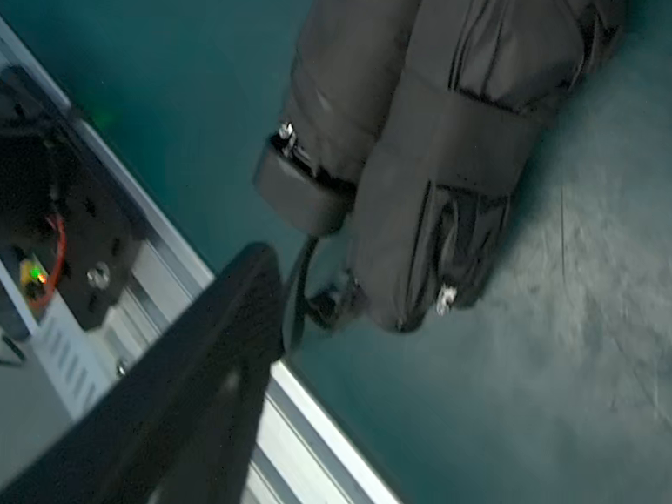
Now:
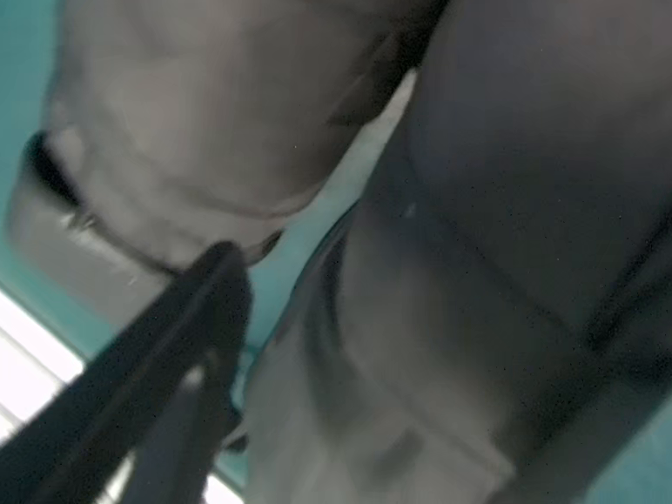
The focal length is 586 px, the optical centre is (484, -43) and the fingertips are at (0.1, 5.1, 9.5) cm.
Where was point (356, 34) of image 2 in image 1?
[395, 29]
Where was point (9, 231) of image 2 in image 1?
[259, 184]
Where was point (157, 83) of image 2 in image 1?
[336, 66]
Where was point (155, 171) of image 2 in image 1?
[334, 113]
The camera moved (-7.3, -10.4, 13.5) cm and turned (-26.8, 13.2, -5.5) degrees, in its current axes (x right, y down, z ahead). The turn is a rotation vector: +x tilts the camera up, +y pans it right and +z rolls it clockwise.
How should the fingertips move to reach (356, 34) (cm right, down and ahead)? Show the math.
In image 1: (395, 29)
Lens distortion: small
Without the rotation = (395, 29) rotated by (26.8, -13.2, 5.5) degrees = (244, -277)
Shift in y = -277 - 34 = -311 px
Pixels from centre = -277 - (-43) = -234 px
Depth = (focal length * move down - pixels from centre * move ahead) / shift = (586 * (-10.4) - (-234) * 13.5) / (-311) = (-6094.4 - (-3159)) / (-311) = -2935.4 / (-311) = 9.4 cm
Right of the camera = (x - centre x) * depth / focal length = (356 - 484) * 9.4 / 586 = -2.1 cm
Down from the camera = (y - centre y) * depth / focal length = (34 - (-43)) * 9.4 / 586 = 1.2 cm
From the fingertips = (right, down, depth) - fingertips = (-2.1, 1.2, 9.4) - (0.1, 5.1, 9.5) = (-2.2, -3.9, -0.1) cm
Between the fingers? no
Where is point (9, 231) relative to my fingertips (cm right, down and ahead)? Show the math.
In image 1: (259, 184)
Lens distortion: small
Without the rotation = (259, 184) rotated by (26.8, -13.2, 5.5) degrees = (95, -122)
Shift in y = -122 - 231 = -353 px
Pixels from centre = -122 - (-43) = -79 px
Depth = (focal length * move down - pixels from centre * move ahead) / shift = (586 * (-10.4) - (-79) * 13.5) / (-353) = (-6094.4 - (-1066.5)) / (-353) = -5027.9 / (-353) = 14.2 cm
Right of the camera: about -11.6 cm
Down from the camera: about 6.2 cm
From the fingertips = (right, down, depth) - fingertips = (-11.6, 6.2, 14.2) - (0.1, 5.1, 9.5) = (-11.7, 1.1, 4.7) cm
Between the fingers? no
